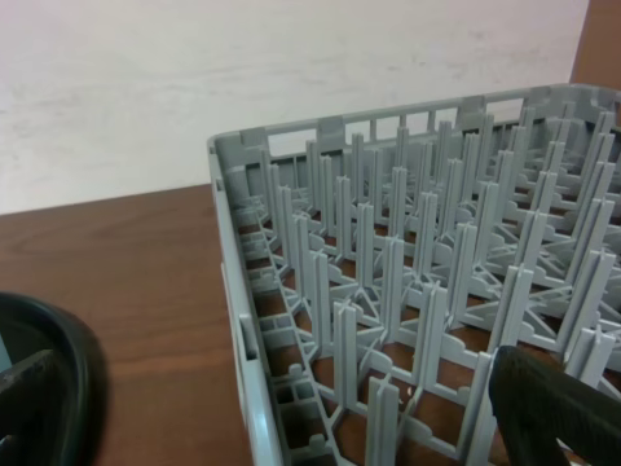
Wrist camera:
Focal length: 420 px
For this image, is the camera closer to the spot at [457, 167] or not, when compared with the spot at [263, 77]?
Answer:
yep
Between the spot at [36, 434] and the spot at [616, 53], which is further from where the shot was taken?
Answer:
spot at [616, 53]
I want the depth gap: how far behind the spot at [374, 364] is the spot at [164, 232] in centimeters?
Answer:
20.6
